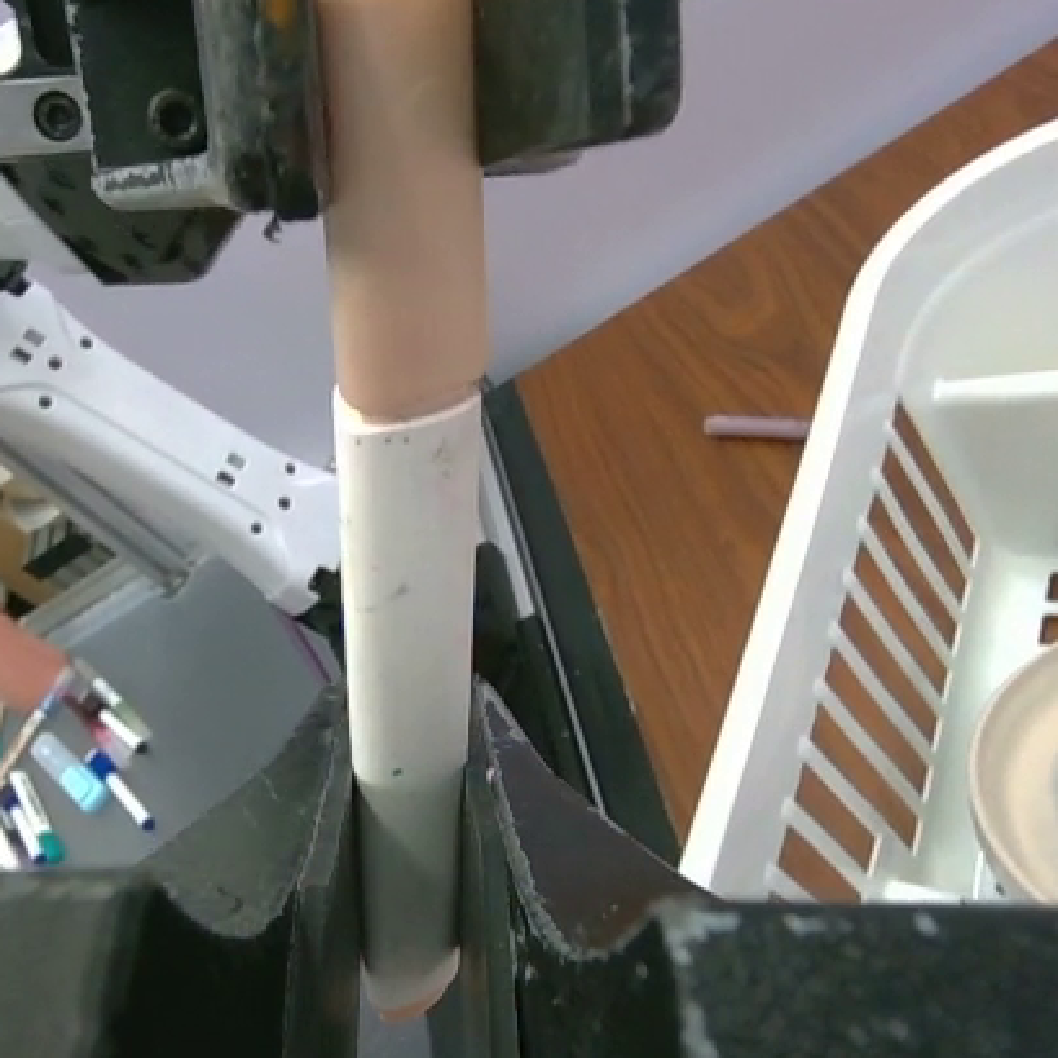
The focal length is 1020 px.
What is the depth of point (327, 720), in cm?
12.3
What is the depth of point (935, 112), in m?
0.668
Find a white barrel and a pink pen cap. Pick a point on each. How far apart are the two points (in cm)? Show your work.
White barrel: pixel (407, 666), depth ≈ 9.7 cm
Pink pen cap: pixel (402, 174), depth ≈ 7.2 cm
Offset across the image ≈ 3.7 cm
Depth offset = 9.7 - 7.2 = 2.5 cm
Straight-line distance = sqrt(offset across the image^2 + depth offset^2) = sqrt(3.7^2 + 2.5^2) = 4.5 cm
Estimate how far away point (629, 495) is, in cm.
62.6
